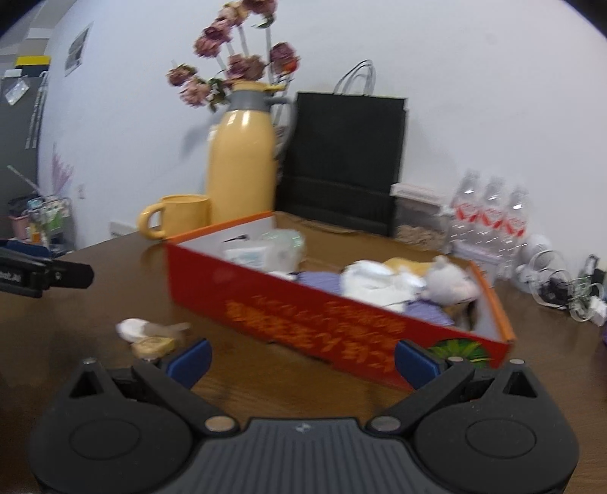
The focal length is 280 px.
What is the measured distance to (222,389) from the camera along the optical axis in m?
0.190

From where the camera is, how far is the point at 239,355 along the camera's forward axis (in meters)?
0.230

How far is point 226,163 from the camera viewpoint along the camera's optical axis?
479 mm

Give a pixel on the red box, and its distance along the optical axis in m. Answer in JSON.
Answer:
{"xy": [322, 315], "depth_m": 0.213}

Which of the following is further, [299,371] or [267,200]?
[267,200]

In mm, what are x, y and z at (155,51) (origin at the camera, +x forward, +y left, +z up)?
(746, 596, 888)

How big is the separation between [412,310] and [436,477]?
239 millimetres

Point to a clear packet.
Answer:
(265, 253)

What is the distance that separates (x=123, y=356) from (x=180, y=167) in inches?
32.91

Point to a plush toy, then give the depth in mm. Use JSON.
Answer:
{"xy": [451, 283], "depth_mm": 263}

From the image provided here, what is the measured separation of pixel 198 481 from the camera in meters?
0.037

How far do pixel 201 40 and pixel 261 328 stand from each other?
67.7 cm

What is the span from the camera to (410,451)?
46 mm

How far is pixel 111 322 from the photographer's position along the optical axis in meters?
0.235

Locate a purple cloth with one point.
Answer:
(322, 281)

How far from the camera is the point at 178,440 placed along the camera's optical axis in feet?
0.154

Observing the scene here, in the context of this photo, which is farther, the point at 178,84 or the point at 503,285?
the point at 178,84

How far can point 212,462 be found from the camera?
0.140 feet

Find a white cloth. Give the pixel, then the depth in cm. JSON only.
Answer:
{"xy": [373, 283], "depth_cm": 27.6}

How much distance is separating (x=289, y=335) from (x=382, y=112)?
0.472 meters

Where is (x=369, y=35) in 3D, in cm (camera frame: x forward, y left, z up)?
(50.6, -16.4, 59.7)

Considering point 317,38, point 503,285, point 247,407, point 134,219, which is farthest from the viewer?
point 134,219
